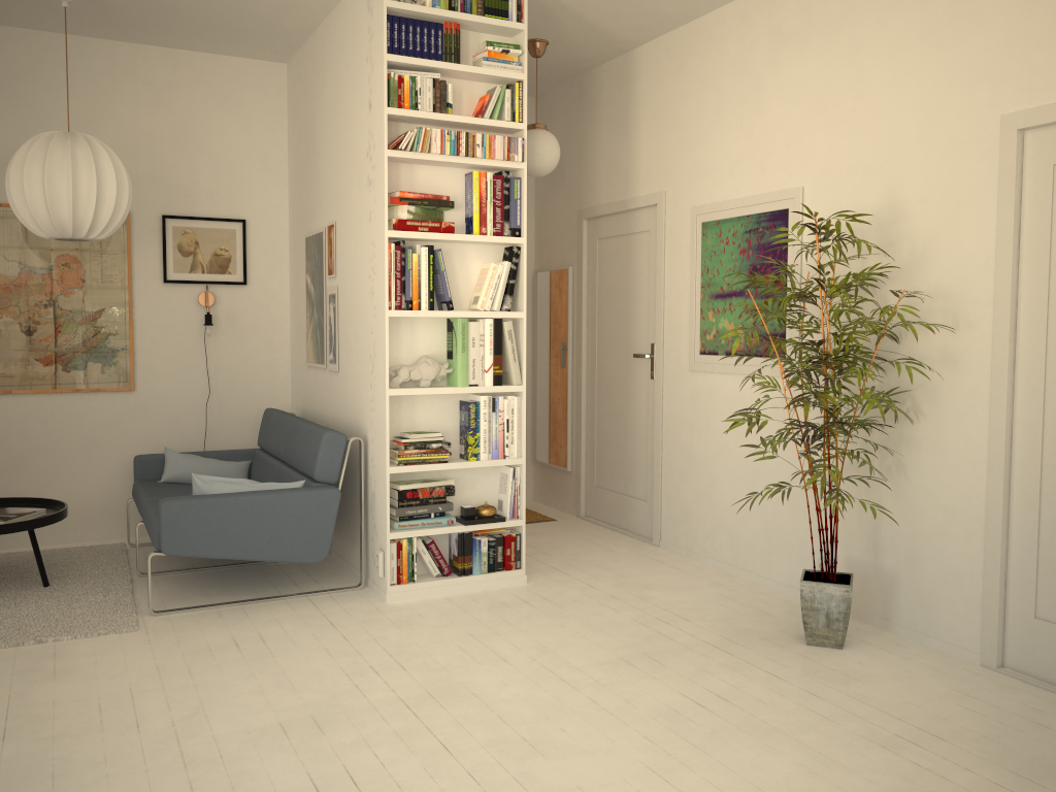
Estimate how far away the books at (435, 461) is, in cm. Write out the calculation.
Edges: (389, 462), (448, 462)
True size ~ 27.6 cm
Size in pixels = 448 - 389 = 59 px
Focal length ~ 910 px
Distance from the camera = focal length * true size / size in pixels = 910 * 27.6 / 59 = 425.7 cm
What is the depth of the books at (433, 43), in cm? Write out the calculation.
Edges: (432, 22), (432, 59)
True size ~ 17.0 cm
Size in pixels = 59 - 22 = 37 px
Distance from the camera = focal length * true size / size in pixels = 910 * 17.0 / 37 = 418.1 cm
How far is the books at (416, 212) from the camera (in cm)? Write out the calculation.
Edges: (388, 211), (443, 214)
True size ~ 25.9 cm
Size in pixels = sqrt((443 - 388)**2 + (214 - 211)**2) = 55 px
Distance from the camera = focal length * true size / size in pixels = 910 * 25.9 / 55 = 428.5 cm
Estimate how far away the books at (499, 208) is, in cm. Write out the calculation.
Edges: (498, 172), (498, 236)
True size ~ 30.8 cm
Size in pixels = 236 - 172 = 64 px
Distance from the camera = focal length * true size / size in pixels = 910 * 30.8 / 64 = 437.9 cm
